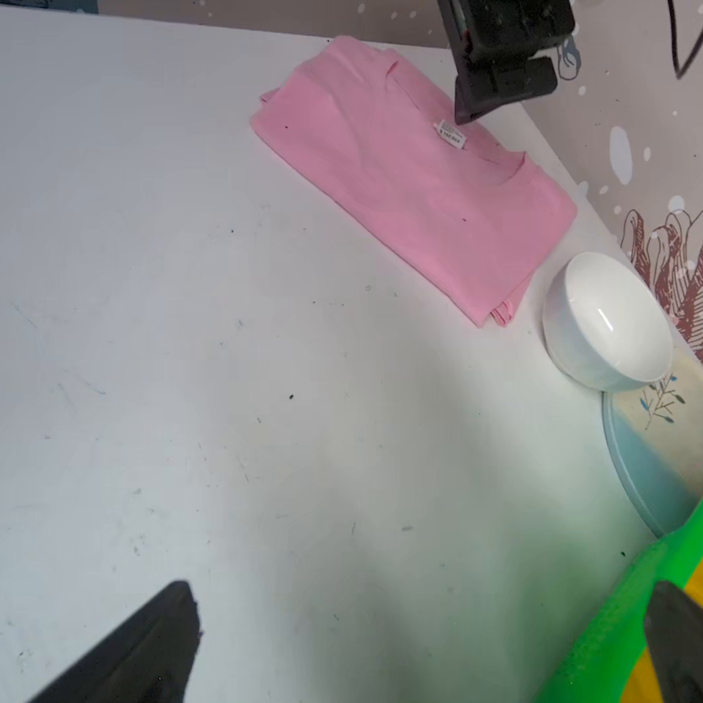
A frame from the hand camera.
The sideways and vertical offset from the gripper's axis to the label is 3.4 cm right and 6.4 cm up.
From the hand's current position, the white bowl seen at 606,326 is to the right.
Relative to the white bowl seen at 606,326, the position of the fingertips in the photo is lower.
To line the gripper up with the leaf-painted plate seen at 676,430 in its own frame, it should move 24.7 cm right and 16.8 cm down.
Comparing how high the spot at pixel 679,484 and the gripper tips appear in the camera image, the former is higher.
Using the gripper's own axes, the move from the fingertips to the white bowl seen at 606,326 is 17.2 cm right, 7.8 cm down and 32.2 cm forward.
